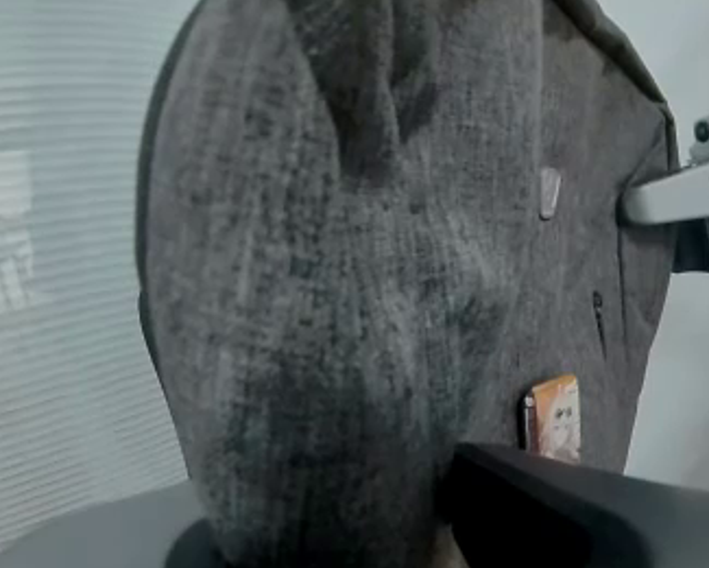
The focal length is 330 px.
> Please tell me the depth of the surface at (112, 291) as seen from the camera. No need to be exact.
570 mm.
> Please tell me the depth of the surface at (127, 119) as seen from the camera. No need to be exact.
521 mm.
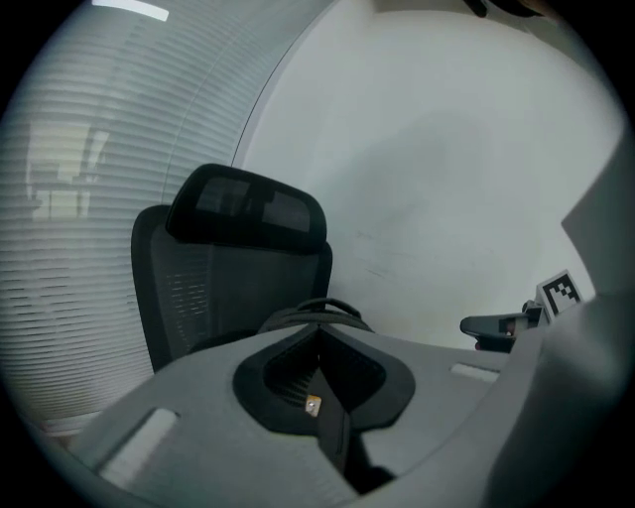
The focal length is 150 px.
> Please tell me the depth of the surface at (434, 193) as seen from the camera. No need to be exact.
349 mm.
> Please tell me the depth of the surface at (219, 314) as seen from the camera. No need to be exact.
291 mm.
